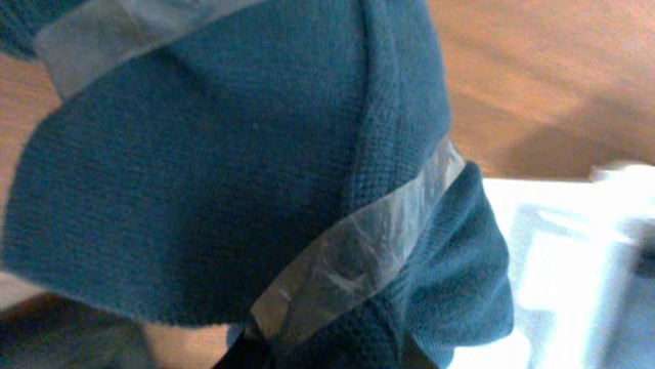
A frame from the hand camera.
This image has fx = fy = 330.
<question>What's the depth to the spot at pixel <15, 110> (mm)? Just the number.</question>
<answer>195</answer>
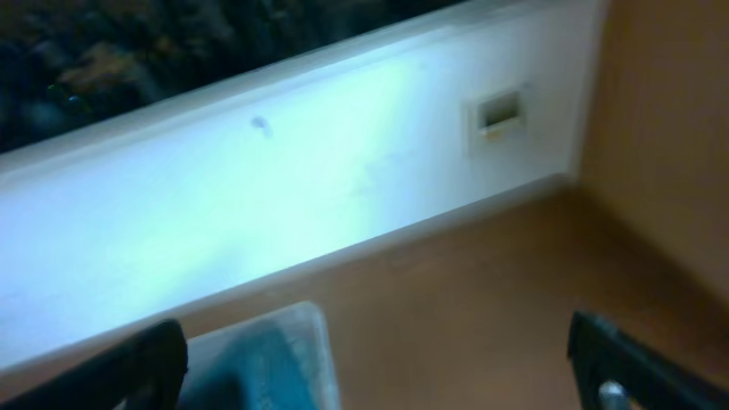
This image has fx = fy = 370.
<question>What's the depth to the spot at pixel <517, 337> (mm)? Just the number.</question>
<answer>583</answer>
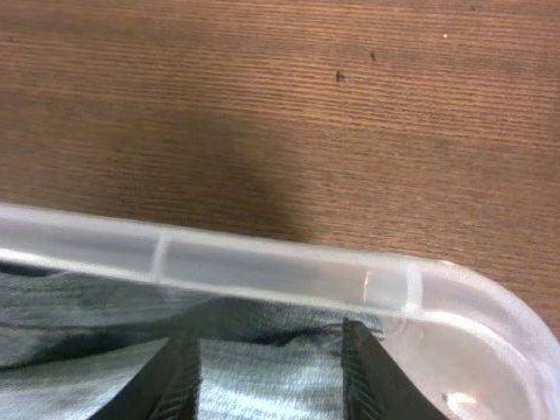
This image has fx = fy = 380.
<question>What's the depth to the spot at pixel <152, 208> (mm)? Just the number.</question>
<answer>200</answer>
